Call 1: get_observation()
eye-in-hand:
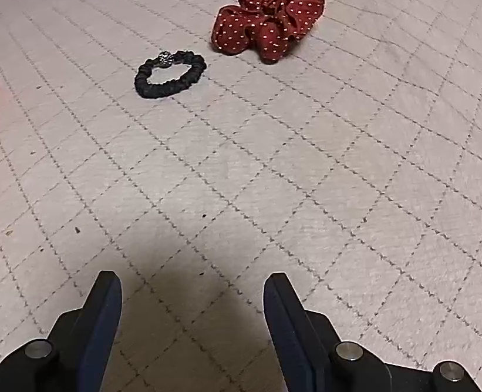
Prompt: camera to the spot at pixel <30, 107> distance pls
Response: It's roughly 28.0 centimeters from the lens.

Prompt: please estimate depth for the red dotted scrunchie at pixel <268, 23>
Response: Around 26.6 centimeters.

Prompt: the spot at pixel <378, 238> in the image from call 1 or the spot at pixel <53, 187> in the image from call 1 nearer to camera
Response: That would be the spot at pixel <378, 238> in the image from call 1.

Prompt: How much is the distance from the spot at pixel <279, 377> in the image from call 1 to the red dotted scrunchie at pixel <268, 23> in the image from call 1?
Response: approx 24.9 centimeters

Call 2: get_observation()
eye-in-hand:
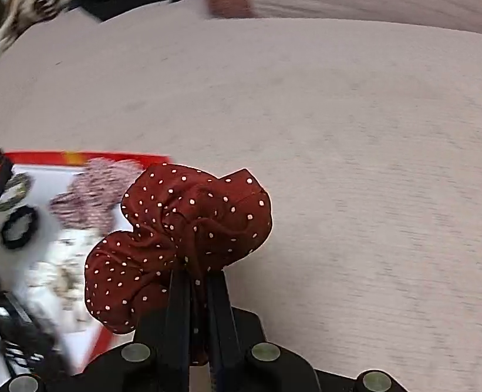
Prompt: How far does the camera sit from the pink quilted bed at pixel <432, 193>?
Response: Approximately 28.1 centimeters.

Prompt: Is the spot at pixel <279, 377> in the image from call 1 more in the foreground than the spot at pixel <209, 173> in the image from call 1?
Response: Yes

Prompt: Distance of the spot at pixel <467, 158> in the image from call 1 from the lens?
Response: Maybe 20.9 centimeters.

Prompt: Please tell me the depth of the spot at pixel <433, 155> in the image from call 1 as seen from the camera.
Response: It's 21.4 centimeters away.

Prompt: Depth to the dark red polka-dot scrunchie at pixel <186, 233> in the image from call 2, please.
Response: It's 12.3 centimeters away.

